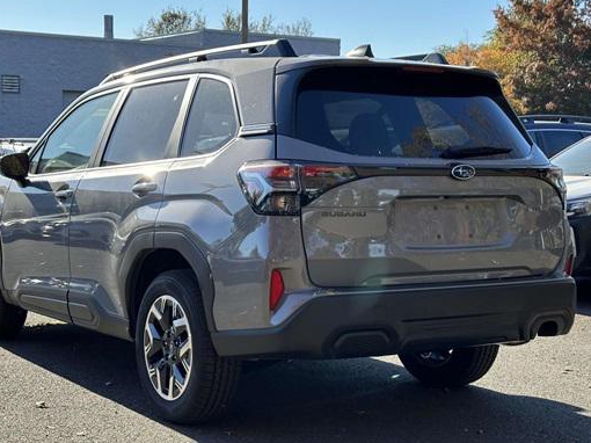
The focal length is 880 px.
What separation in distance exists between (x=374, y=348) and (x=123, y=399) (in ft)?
6.20

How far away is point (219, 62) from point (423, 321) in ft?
6.15

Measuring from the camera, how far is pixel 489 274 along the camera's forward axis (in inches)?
179

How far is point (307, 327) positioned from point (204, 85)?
5.53ft

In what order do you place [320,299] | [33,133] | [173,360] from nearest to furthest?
[320,299] → [173,360] → [33,133]

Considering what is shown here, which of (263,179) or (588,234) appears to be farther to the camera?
(588,234)

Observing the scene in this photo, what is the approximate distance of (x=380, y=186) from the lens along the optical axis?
14.0 ft

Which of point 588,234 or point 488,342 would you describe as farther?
point 588,234

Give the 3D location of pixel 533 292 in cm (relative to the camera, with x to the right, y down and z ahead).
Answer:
(124, 37, 462)

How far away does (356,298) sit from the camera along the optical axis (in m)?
4.14

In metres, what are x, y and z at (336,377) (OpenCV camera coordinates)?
(0.28, 1.06, 6.00)

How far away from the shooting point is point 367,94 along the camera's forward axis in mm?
4545

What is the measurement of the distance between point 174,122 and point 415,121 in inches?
56.8

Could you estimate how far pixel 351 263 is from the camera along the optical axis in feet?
13.7

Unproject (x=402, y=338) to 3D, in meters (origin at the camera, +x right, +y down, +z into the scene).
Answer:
(0.51, 0.56, 4.25)

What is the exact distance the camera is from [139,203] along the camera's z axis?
16.4ft

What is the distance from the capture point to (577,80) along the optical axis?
30.8 metres

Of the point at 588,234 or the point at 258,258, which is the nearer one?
the point at 258,258

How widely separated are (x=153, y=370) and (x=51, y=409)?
0.68m

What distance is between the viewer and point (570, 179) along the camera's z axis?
30.9 ft

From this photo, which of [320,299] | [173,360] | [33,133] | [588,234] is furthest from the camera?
[33,133]

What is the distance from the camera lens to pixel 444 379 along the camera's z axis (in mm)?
5706

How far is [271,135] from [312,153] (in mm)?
233
